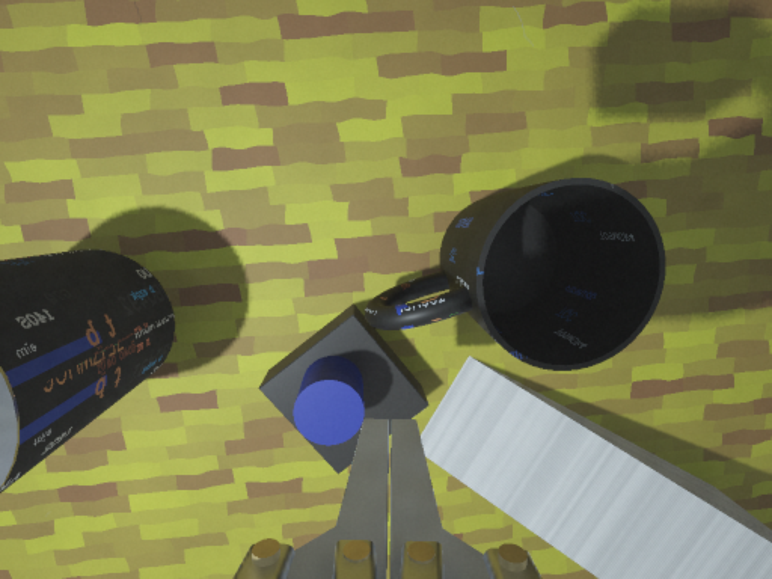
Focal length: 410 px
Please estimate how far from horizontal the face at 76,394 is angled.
90 degrees
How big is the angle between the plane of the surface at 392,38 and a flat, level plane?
0 degrees
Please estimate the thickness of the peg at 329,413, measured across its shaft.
3 centimeters
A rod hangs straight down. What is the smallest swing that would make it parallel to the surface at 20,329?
0 degrees
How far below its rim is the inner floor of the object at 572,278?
7 centimeters
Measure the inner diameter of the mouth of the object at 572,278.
7 centimeters
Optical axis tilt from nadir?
11 degrees
